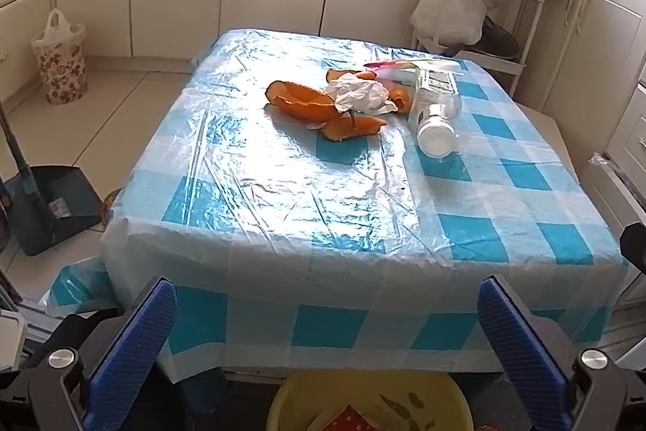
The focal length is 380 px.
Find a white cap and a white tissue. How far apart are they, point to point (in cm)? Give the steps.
White cap: pixel (437, 137), depth: about 36.7 cm
White tissue: pixel (356, 92), depth: about 38.5 cm
Offset across the image: about 9.4 cm
Depth offset = 38.5 - 36.7 = 1.8 cm
Distance = sqrt(offset across the image^2 + depth offset^2) = sqrt(9.4^2 + 1.8^2) = 9.6 cm
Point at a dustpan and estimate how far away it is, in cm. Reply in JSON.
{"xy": [54, 216], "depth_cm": 66.7}
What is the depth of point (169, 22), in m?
1.240
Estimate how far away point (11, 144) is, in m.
0.579
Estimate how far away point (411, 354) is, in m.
0.319
